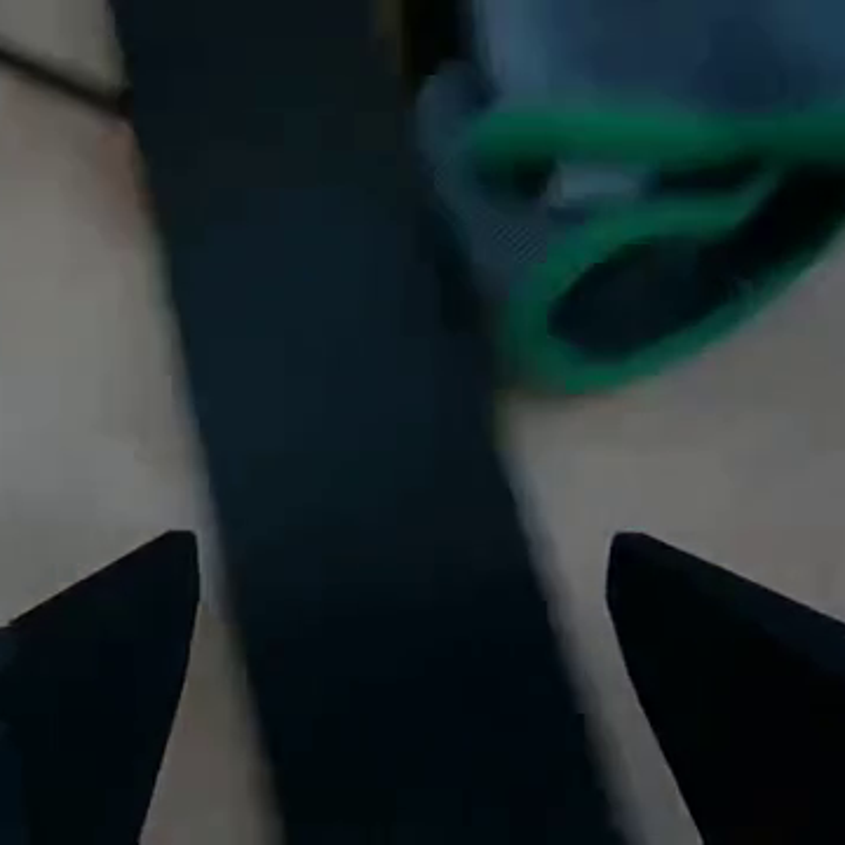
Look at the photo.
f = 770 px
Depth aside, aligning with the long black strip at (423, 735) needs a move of 0.004m right and 0.030m down.
